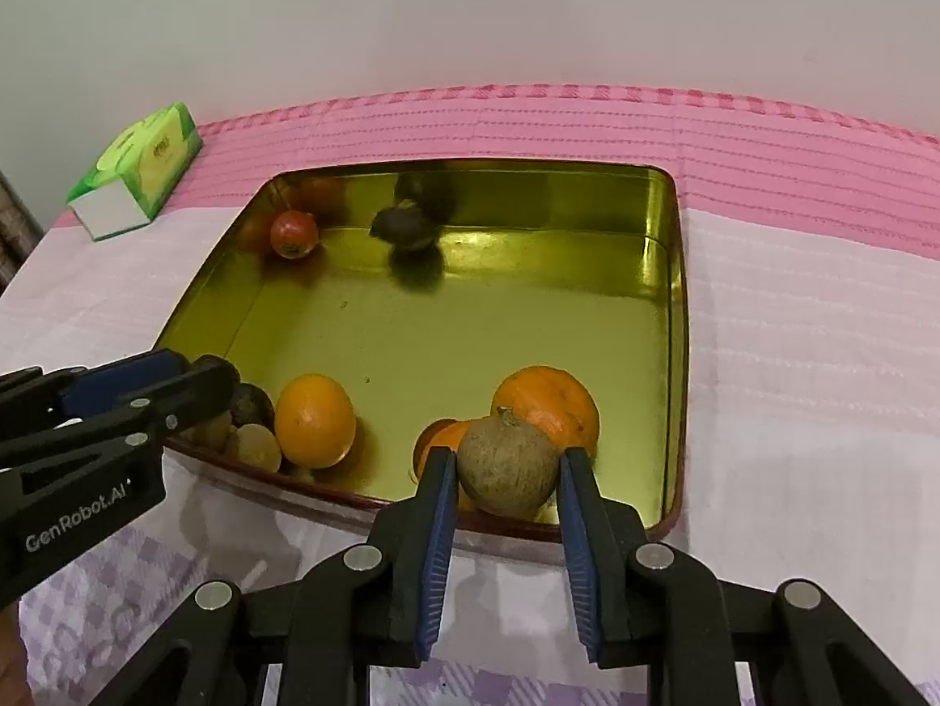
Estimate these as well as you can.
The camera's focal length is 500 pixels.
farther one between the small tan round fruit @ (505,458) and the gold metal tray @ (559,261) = gold metal tray
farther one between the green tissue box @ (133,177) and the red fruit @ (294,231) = green tissue box
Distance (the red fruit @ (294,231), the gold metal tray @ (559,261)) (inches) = 6.2
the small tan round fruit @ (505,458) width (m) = 0.024
